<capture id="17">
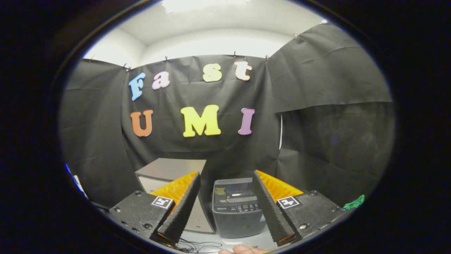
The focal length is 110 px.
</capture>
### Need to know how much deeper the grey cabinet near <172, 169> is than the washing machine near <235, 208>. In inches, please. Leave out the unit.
3.0

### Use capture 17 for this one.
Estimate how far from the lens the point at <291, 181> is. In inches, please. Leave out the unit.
32.7

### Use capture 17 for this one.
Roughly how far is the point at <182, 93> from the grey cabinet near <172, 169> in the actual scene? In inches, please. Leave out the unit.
29.5

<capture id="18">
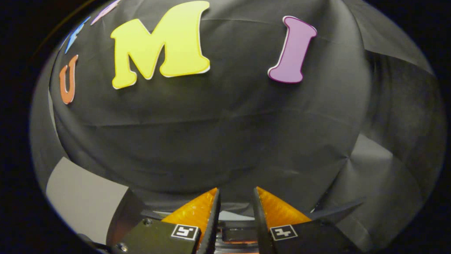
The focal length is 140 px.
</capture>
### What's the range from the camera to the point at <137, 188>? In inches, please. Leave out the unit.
26.3

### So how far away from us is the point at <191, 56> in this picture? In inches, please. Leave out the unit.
12.8

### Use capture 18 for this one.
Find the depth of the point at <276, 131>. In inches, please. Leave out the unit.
19.3

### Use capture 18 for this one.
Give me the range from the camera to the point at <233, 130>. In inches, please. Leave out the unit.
19.1

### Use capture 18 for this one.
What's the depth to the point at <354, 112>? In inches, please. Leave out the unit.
14.2

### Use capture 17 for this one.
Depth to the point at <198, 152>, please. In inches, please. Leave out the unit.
40.6

